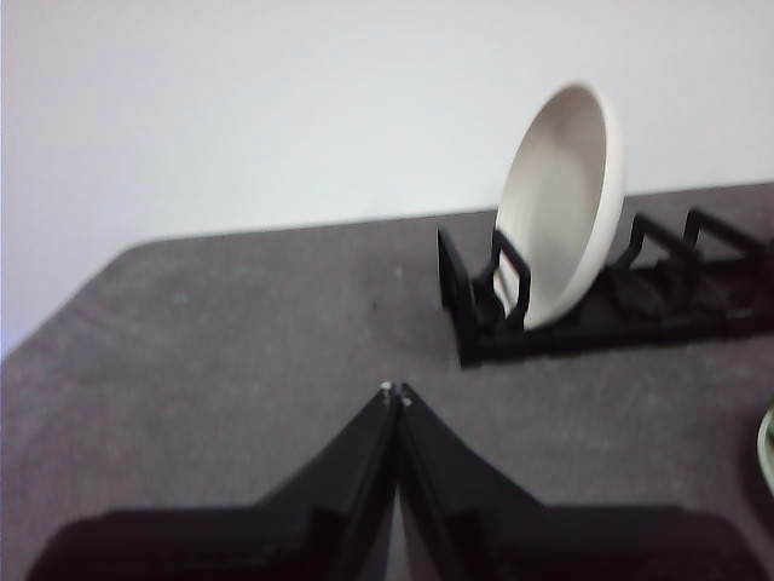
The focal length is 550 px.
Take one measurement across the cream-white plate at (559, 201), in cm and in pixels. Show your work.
True size: about 18.2 cm
Edge pixels: (526, 328), (593, 90)
Size in the image = sqrt((593 - 526)^2 + (328 - 90)^2) = 247 px
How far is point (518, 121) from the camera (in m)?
0.750
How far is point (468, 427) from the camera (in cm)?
37.2
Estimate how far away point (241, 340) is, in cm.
50.1
